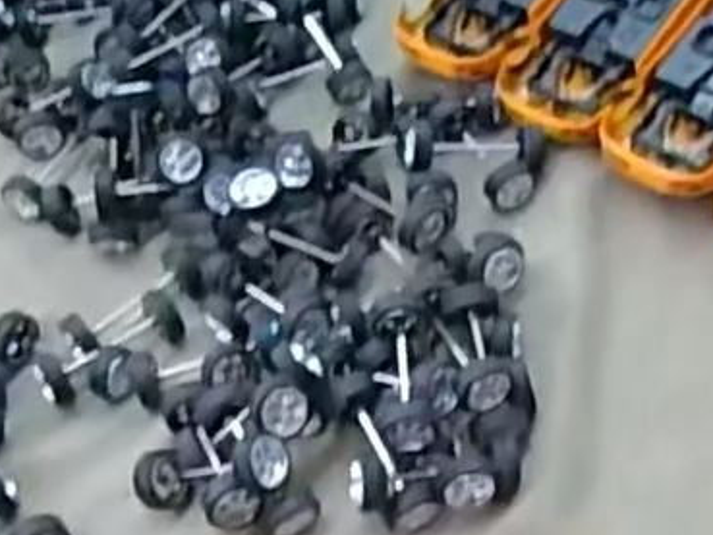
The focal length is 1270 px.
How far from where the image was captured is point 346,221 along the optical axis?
49.0cm

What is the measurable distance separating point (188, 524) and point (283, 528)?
0.125 ft

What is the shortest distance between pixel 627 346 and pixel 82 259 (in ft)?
0.716

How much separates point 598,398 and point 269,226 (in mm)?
137

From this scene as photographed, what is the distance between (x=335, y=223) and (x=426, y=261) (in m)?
0.040

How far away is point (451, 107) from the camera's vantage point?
0.514m

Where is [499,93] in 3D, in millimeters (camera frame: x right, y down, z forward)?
(59, -72, 518)

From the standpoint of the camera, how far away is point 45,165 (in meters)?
0.537

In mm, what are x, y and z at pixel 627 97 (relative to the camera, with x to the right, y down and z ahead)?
(108, -68, 500)

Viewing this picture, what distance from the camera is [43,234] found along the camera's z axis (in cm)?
52.4

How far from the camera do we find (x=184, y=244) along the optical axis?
1.606 ft

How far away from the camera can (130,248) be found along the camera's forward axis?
0.512 metres

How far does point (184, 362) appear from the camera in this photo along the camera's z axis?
47.7 centimetres

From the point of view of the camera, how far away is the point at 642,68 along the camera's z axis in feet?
1.630

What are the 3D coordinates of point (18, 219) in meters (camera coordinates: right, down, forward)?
(-0.136, -0.020, 0.529)

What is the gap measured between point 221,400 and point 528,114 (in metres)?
0.177

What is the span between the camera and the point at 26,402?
47.3 centimetres
